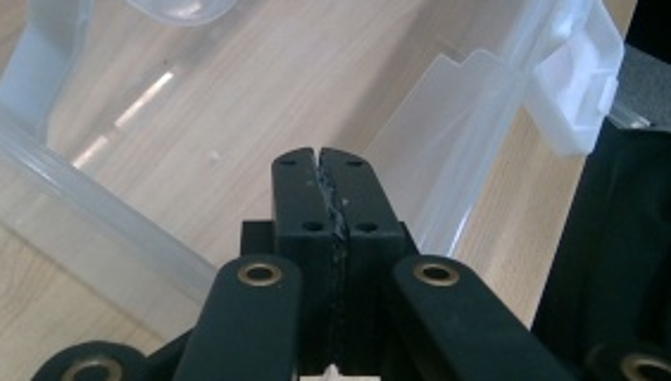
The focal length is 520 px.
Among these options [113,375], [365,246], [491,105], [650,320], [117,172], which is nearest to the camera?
[113,375]

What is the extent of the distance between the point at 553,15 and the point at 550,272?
15.0 centimetres

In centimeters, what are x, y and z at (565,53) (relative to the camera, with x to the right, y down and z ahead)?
(8.7, -5.2, 21.0)

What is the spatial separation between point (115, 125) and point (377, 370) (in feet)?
0.549

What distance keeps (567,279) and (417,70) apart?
0.132m

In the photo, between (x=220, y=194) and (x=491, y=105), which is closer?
(x=491, y=105)

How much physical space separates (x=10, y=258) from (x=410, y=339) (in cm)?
16.4

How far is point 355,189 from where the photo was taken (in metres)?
0.103

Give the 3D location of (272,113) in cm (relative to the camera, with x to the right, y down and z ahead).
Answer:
(-3.0, -3.6, 23.9)

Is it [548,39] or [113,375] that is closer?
[113,375]

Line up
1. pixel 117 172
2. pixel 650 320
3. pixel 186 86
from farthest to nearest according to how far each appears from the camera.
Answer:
pixel 650 320 → pixel 186 86 → pixel 117 172

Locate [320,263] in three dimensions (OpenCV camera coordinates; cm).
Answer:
(-0.3, 1.2, 8.6)

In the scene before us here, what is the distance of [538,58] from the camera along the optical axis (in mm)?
166

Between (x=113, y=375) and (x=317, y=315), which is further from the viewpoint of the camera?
(x=317, y=315)

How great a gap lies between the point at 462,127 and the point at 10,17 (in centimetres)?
20.1

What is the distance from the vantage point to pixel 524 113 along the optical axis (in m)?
0.296

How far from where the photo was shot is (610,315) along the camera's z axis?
0.259 meters

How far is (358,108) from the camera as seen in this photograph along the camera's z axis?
0.258 m

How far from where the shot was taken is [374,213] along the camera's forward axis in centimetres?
9.4

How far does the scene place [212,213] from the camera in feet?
0.681

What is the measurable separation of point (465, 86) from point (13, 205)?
0.504 feet

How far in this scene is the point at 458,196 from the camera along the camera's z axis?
13.3 centimetres

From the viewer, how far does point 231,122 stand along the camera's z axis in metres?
0.230
